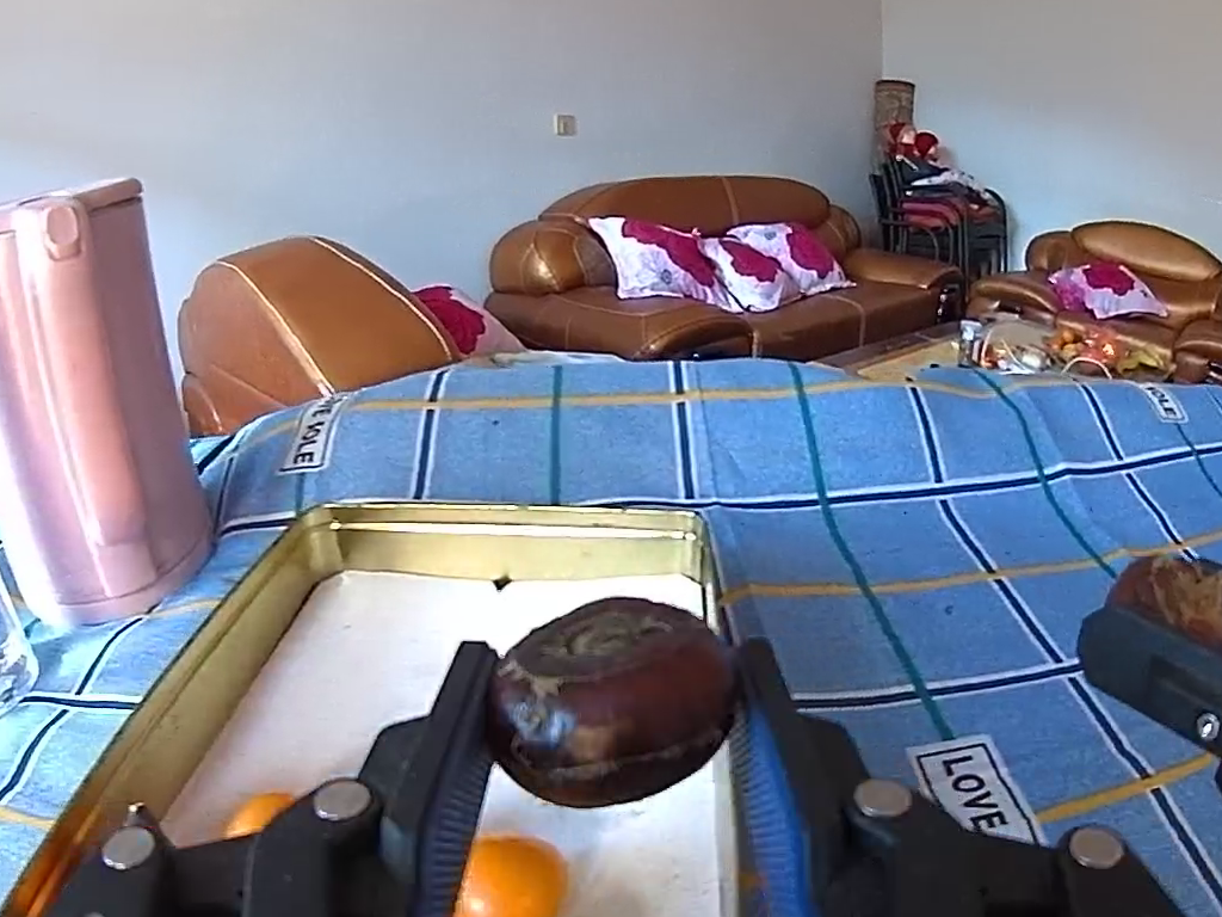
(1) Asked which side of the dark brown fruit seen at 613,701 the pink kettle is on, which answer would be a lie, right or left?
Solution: Right.
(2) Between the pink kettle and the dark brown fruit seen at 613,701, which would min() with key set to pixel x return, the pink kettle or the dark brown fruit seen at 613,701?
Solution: The pink kettle.
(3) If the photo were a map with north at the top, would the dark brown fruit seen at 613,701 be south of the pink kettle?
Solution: Yes.
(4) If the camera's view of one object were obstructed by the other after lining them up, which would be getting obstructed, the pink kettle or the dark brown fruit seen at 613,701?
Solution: The pink kettle.
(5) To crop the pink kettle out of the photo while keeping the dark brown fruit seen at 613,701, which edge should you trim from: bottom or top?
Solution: Top.
